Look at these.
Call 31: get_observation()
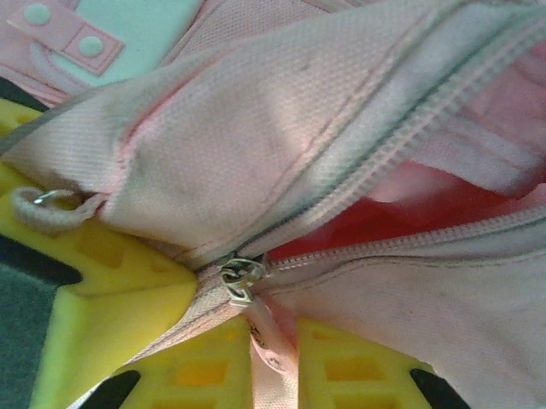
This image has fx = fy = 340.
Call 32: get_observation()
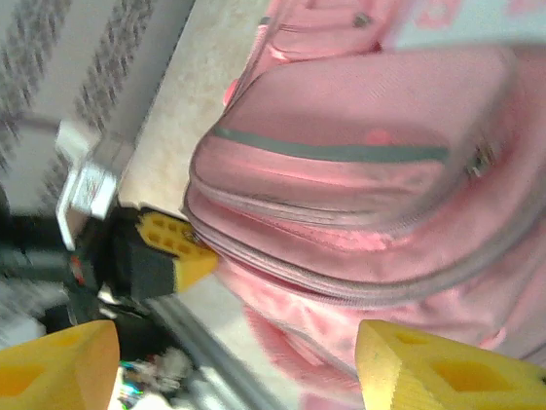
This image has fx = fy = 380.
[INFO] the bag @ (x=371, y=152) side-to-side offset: right 0.080 m
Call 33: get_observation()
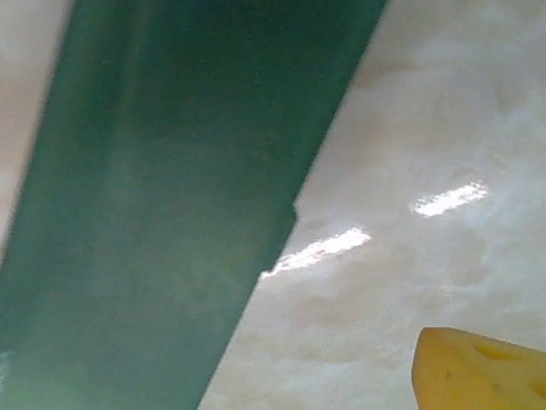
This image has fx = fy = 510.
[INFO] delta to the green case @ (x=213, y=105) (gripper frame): right 0.003 m, then up 0.030 m, then forward 0.050 m
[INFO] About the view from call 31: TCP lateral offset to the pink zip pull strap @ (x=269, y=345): left 0.002 m
